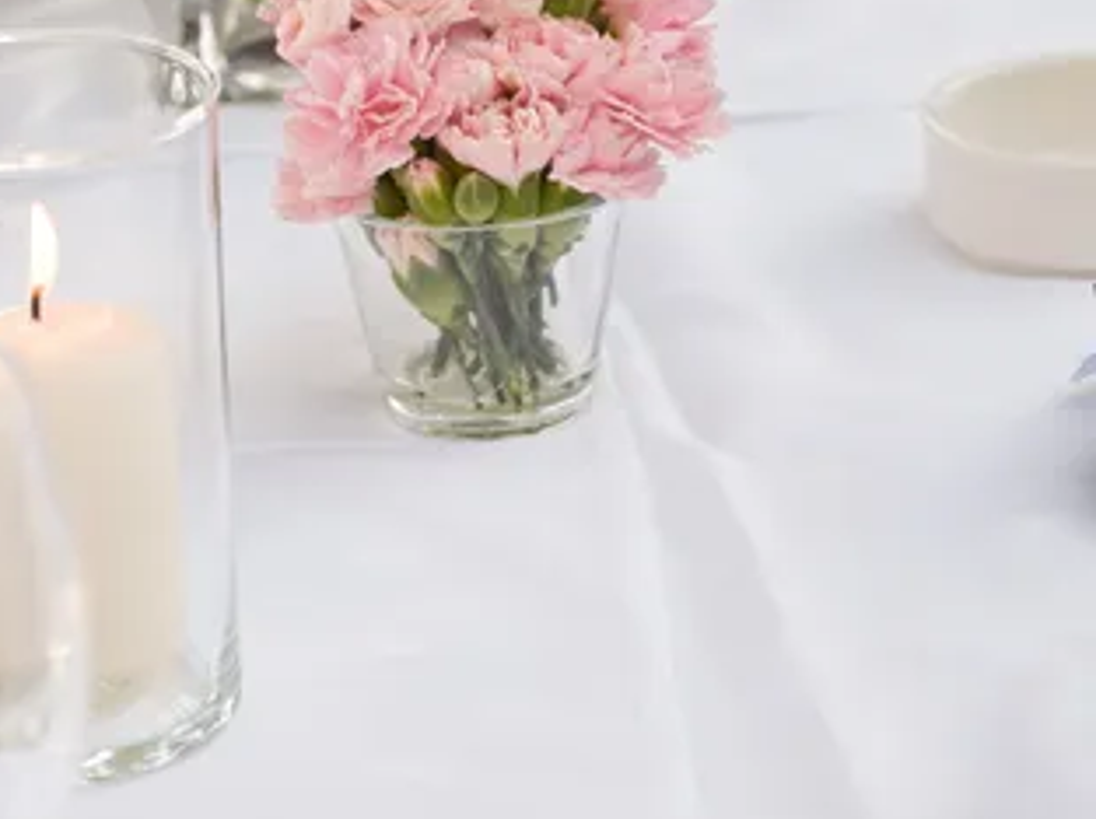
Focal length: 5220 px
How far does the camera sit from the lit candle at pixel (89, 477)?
41.2 in.
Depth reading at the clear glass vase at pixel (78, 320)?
41.6 in.
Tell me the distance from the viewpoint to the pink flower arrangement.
45.9 in.
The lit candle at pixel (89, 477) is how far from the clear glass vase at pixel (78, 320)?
1.3 in.
